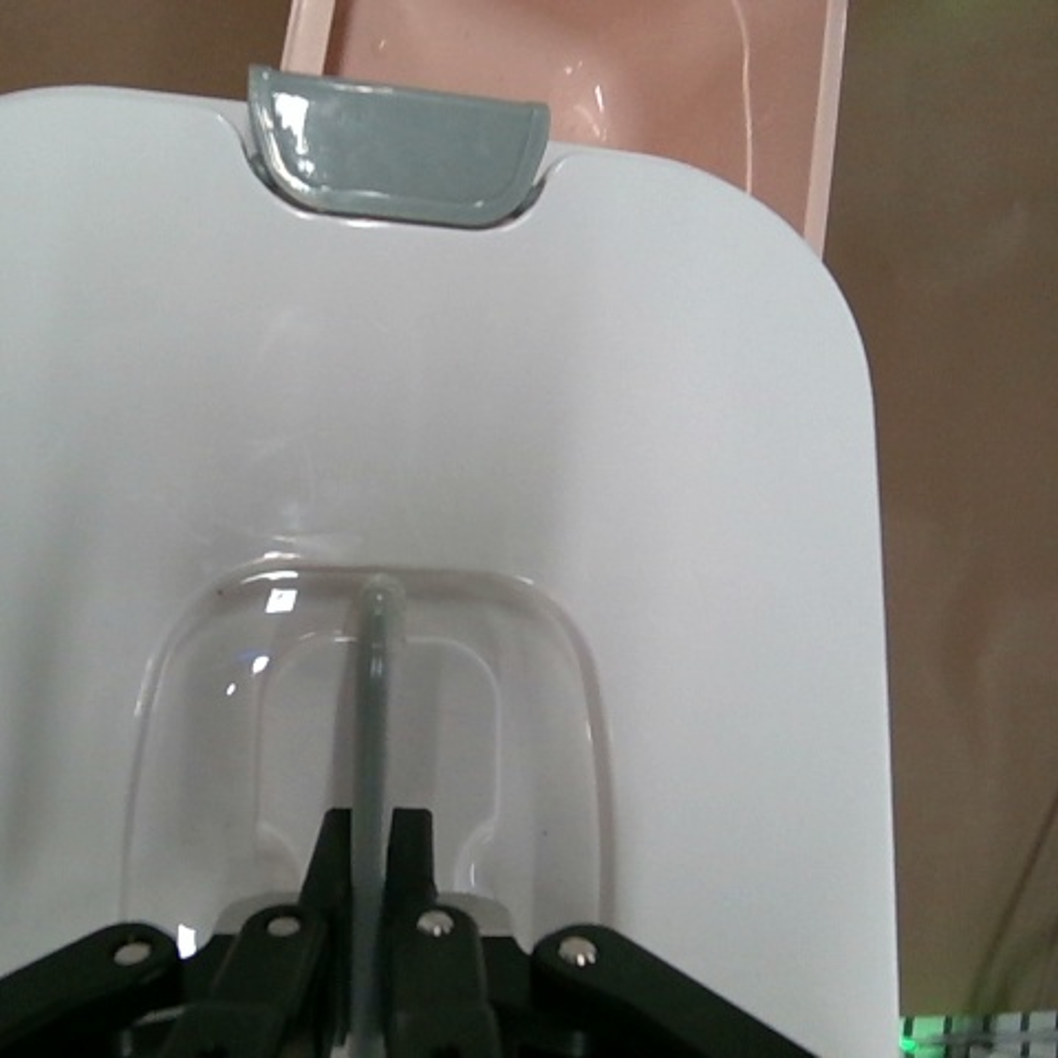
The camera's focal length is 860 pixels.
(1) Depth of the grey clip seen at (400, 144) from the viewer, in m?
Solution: Maybe 0.18 meters.
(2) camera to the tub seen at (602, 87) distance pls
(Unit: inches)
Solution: Somewhere near 18 inches.
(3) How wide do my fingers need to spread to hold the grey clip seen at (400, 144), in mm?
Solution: The grey clip seen at (400, 144): about 27 millimeters.
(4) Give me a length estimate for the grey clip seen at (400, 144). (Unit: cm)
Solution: I make the grey clip seen at (400, 144) about 6 centimeters.
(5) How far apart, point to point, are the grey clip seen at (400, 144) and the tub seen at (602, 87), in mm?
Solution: 333 millimeters or so.
